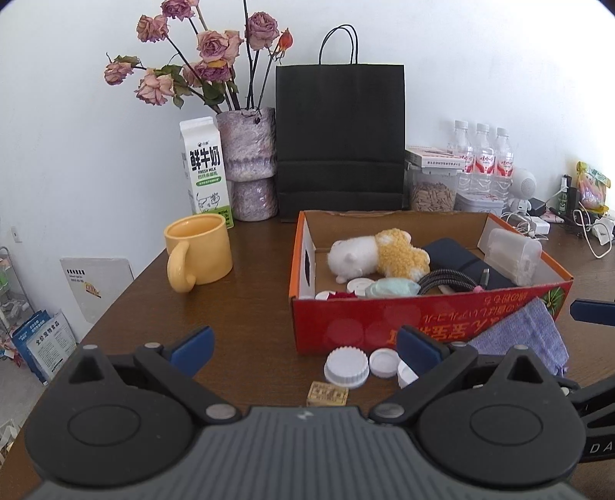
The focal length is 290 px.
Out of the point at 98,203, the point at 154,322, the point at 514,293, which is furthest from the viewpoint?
the point at 98,203

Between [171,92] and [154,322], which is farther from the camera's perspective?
[171,92]

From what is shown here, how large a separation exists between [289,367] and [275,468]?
22.7 cm

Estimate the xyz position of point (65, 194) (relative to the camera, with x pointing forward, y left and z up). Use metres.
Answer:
(0.739, 0.855, 0.222)

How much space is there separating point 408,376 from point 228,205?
473mm

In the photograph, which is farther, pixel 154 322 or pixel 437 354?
pixel 154 322

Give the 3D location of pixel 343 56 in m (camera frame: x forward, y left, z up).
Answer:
(0.522, -0.084, 0.445)

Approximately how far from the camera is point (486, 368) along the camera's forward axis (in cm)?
7.5

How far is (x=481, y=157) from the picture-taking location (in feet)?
1.820

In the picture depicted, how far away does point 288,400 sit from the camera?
224mm

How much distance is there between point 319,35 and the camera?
510 millimetres

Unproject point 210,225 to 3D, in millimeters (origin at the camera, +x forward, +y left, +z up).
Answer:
(437, 151, 51)

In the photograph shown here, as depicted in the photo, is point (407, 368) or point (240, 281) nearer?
point (407, 368)

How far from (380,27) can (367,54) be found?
83 mm

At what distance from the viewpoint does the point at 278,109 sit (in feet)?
1.661

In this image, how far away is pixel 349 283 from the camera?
0.362m

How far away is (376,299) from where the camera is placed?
231mm

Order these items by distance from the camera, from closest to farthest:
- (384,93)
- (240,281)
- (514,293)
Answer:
1. (514,293)
2. (240,281)
3. (384,93)

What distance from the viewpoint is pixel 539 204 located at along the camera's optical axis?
58.5 centimetres

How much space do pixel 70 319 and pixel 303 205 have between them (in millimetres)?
1325

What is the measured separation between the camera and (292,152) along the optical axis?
54.4 centimetres

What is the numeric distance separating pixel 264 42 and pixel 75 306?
1.300 m

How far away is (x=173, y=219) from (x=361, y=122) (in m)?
0.563
